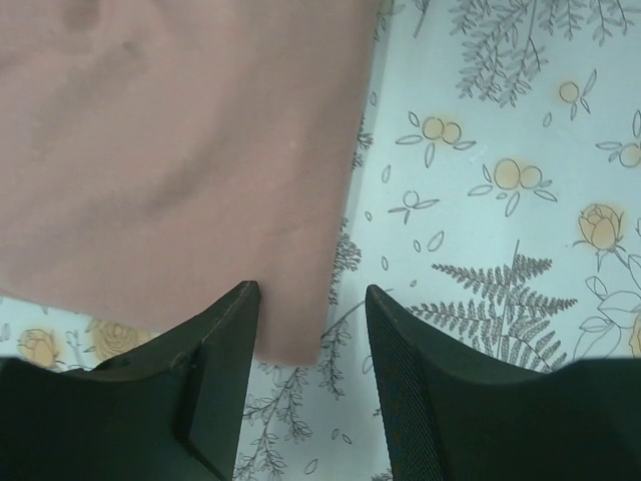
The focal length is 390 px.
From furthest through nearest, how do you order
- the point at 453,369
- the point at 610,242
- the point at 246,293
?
1. the point at 610,242
2. the point at 246,293
3. the point at 453,369

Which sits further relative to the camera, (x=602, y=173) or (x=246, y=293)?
(x=602, y=173)

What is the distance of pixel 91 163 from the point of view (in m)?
0.175

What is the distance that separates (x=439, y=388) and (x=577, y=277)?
137 mm

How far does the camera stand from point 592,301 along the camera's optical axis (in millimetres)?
162

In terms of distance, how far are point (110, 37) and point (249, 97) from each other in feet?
0.230

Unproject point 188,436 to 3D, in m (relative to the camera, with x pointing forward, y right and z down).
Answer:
(0.069, -0.022, 0.034)

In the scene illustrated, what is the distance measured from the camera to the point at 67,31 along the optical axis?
0.176 metres

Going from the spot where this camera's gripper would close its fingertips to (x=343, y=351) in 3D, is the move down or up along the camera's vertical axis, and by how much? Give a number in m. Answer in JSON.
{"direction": "down", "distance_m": 0.028}

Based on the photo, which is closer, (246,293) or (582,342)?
(246,293)

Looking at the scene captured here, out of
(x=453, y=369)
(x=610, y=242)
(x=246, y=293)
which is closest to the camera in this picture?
(x=453, y=369)

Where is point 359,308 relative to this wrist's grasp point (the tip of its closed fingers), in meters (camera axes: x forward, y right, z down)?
(0.019, 0.021, 0.009)

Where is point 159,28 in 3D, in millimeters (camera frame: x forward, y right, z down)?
(173, -68, -96)

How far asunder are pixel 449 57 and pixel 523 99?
36mm

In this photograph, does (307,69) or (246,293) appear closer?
(246,293)

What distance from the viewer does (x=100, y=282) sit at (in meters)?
0.175

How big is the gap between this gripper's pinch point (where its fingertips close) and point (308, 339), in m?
0.030

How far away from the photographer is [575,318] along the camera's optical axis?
0.534 ft

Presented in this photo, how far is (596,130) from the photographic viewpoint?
162 millimetres

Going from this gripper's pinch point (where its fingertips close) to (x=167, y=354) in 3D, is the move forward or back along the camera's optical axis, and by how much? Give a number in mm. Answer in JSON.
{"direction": "back", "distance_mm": 70}

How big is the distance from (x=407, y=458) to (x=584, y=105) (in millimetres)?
161

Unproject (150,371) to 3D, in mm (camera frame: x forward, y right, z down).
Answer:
(67, -28, 22)

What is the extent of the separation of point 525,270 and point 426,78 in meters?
0.091

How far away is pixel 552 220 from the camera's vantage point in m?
0.163

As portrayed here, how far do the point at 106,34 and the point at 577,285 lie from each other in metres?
0.232

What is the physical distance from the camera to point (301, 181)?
0.556ft

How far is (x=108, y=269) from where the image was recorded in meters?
0.175
